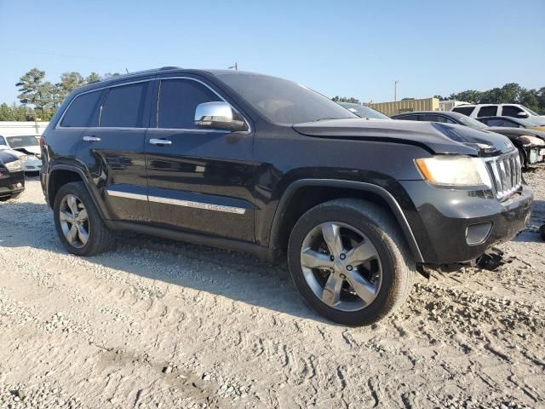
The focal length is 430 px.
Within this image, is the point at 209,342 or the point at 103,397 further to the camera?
the point at 209,342

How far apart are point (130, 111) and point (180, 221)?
4.29 ft

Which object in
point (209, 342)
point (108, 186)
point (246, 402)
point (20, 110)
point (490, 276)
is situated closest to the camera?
point (246, 402)

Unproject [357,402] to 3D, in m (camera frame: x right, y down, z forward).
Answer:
(0.43, 1.00, 2.19)

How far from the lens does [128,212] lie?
419cm

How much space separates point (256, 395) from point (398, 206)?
1.36m

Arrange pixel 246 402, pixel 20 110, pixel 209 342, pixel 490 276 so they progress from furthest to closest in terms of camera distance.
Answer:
1. pixel 20 110
2. pixel 490 276
3. pixel 209 342
4. pixel 246 402

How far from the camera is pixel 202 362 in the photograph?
259cm

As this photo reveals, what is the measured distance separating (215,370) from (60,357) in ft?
3.35

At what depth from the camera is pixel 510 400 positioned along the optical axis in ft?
6.98

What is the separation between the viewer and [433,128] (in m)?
2.98

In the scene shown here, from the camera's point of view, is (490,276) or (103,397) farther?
(490,276)

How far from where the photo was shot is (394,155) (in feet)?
8.73

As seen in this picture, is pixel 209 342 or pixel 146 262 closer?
pixel 209 342

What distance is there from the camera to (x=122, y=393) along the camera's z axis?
233 centimetres

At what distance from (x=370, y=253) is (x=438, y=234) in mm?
426

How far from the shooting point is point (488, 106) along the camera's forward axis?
15.1 m

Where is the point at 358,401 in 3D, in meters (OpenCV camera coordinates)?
(0.43, 0.99, 2.19)

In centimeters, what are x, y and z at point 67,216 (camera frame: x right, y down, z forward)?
(-227, 14, 481)

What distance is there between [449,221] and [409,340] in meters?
0.79

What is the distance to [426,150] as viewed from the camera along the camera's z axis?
8.57 ft

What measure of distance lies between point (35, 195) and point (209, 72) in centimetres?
774

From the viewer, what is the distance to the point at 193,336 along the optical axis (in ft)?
9.52
